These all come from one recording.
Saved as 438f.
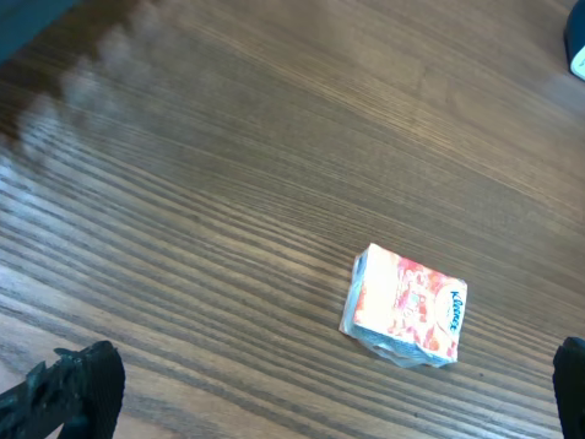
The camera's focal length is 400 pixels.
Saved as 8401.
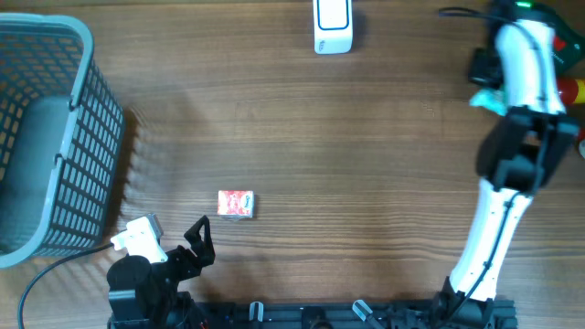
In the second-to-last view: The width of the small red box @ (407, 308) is 7.4 cm.
